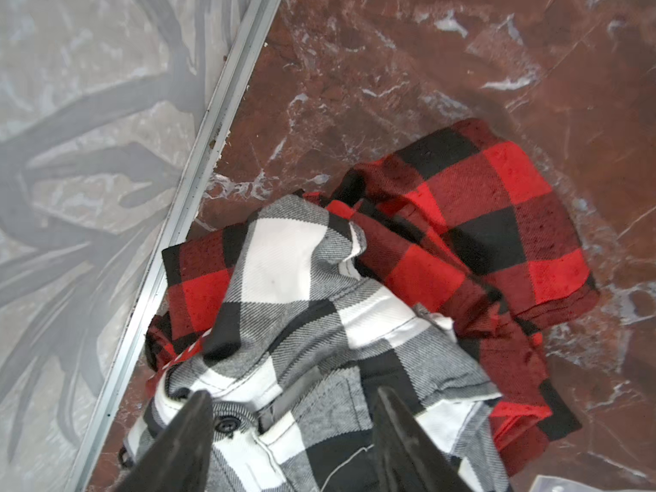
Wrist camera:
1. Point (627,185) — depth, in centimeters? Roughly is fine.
The camera is 23 centimeters from point (627,185).
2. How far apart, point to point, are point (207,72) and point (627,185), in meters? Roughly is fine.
The distance is about 0.35 meters.
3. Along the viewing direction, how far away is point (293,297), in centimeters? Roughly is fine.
I'd say 14 centimeters.
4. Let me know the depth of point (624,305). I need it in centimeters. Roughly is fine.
24 centimeters, roughly.
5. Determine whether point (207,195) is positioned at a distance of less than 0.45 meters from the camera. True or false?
true
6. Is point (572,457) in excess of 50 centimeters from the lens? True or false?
false
